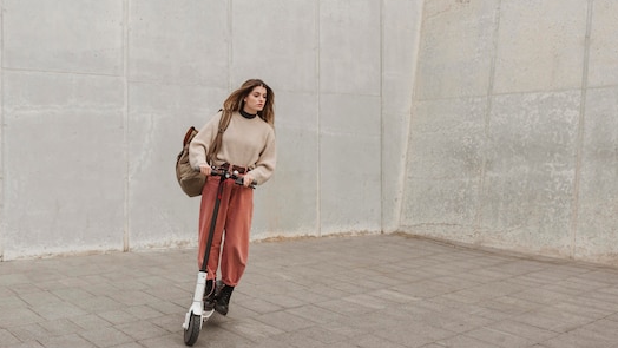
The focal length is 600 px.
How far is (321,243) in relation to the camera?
26.9ft

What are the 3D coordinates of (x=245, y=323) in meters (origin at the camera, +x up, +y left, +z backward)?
(-1.11, 0.47, -4.47)

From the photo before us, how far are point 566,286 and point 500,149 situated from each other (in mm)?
2631

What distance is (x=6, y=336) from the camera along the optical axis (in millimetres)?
3979

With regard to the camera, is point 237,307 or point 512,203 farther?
point 512,203

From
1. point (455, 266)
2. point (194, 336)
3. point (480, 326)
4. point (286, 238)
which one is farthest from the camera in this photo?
point (286, 238)

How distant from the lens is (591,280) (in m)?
6.23

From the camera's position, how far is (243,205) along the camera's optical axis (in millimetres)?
4315

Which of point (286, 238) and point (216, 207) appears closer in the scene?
point (216, 207)

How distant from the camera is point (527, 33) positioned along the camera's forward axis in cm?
802

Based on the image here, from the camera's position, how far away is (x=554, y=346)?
4047 millimetres

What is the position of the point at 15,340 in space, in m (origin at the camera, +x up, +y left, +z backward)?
(-1.07, 1.88, -3.92)

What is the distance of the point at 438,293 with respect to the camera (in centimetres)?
557

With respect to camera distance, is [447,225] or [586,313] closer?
[586,313]

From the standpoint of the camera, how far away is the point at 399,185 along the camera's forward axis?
30.7ft

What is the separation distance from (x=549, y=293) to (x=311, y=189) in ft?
12.2

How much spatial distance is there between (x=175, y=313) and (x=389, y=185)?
5.19 meters

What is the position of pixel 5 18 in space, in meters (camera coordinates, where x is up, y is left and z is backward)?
(1.59, 3.10, -6.27)

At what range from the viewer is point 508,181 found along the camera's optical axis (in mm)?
8017

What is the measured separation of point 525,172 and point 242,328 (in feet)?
16.3

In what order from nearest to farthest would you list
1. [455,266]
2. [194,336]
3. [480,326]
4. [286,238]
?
[194,336] < [480,326] < [455,266] < [286,238]

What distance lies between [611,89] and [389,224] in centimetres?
368

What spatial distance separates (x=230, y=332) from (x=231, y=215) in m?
0.82
